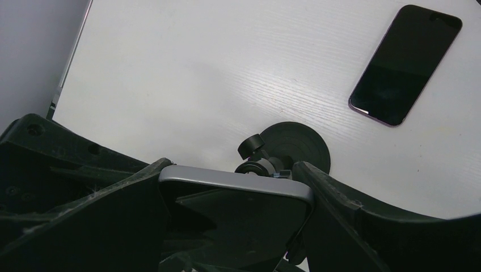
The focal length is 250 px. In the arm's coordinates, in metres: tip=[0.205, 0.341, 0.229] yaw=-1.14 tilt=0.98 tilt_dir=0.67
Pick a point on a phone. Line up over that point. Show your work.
Phone: pixel (423, 31)
Spot straight below the gripper: (234, 164)
Error right in the image ≈ 0.170 m
Error up in the image ≈ 0.156 m
Image right, in the arm's axes = (cos(yaw), sin(yaw)) = (cos(-1.14), sin(-1.14)) = (0.418, -0.909)
Image up, in the arm's axes = (-sin(yaw), cos(yaw)) = (0.909, 0.418)
Move = error right · image right + error up · image up = 0.170 · (0.418, -0.909) + 0.156 · (0.909, 0.418) = (0.213, -0.089) m
Target = tip + move = (0.205, 0.341) + (0.213, -0.089) = (0.418, 0.252) m
Distance to move = √(0.213² + (-0.089)²) = 0.231 m
Lined up already (within 0.02 m)? 0.231 ≥ 0.02, so no
